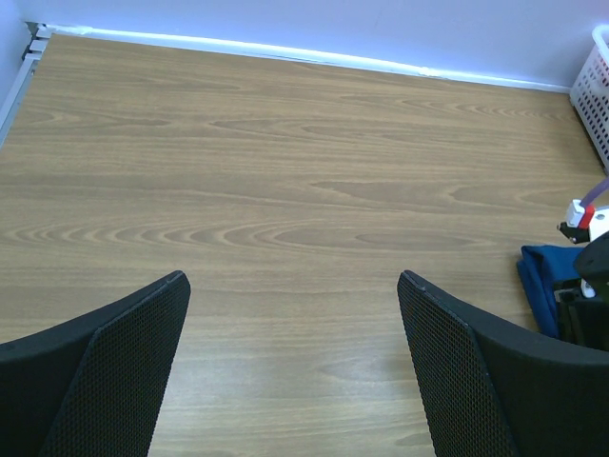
gripper tip distance to the cloth at pixel (544, 266) (cm) ... 40.4
